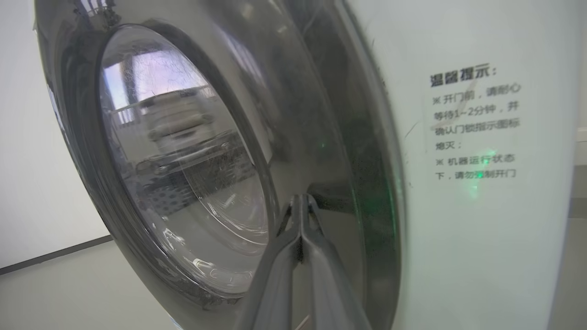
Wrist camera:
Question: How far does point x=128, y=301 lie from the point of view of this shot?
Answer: About 713 millimetres

